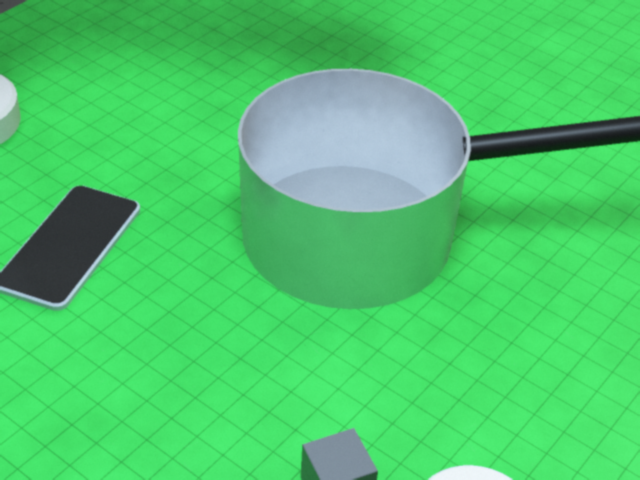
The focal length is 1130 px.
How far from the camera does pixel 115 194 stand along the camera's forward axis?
1.08 m

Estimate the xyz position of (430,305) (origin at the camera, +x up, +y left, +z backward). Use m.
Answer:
(-0.057, -0.096, -0.989)

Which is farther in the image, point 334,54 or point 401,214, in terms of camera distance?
point 334,54

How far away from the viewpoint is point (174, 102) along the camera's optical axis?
119.1 cm

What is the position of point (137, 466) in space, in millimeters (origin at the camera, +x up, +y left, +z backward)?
(-170, 137, -853)

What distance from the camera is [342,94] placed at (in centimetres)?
106.2

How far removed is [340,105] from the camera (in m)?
1.07

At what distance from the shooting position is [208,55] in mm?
1257

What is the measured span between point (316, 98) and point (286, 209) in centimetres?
17.5

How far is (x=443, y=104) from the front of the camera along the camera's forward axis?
3.334ft

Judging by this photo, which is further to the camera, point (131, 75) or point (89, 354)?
point (131, 75)

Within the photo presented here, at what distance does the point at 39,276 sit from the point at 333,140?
0.31 metres

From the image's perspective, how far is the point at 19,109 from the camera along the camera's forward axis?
3.777 ft

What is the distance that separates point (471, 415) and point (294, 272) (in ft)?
0.63

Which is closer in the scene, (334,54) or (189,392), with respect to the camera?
(189,392)

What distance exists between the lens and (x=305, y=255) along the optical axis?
947 mm

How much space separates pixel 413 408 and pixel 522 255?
21.3cm

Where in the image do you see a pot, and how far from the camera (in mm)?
(368,166), 1115 mm
